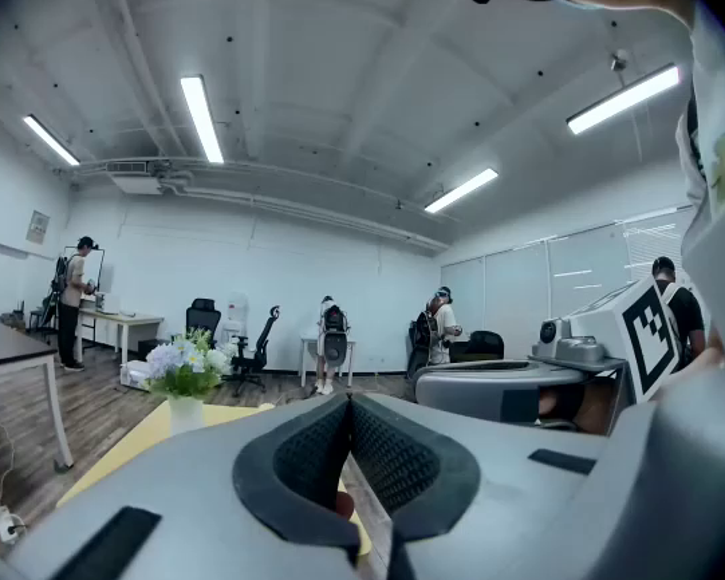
<question>What distance separates the spot at (233, 247) from the camera?
a: 11.0ft
b: 20.2ft</question>
<answer>a</answer>
<question>What's the z-distance of the spot at (205, 295) from the camera?
a: 44.5ft
b: 16.4ft
c: 27.1ft
d: 10.0ft</question>
<answer>d</answer>
<question>What is the distance between the spot at (208, 328) and the spot at (205, 295), measured point to point?
a: 12.1ft
b: 24.4ft
c: 3.0ft
d: 6.1ft</question>
<answer>c</answer>
<question>distance camera the spot at (491, 202)
a: 12.2ft
b: 18.0ft
c: 26.6ft
d: 39.2ft</question>
<answer>a</answer>
<question>From where this photo was taken, how far away is the spot at (208, 328)?
a: 8.1ft
b: 5.1ft</question>
<answer>a</answer>
<question>Which of these two is further from the camera: the spot at (248, 157), the spot at (410, 221)?
a: the spot at (410, 221)
b: the spot at (248, 157)</question>
<answer>a</answer>
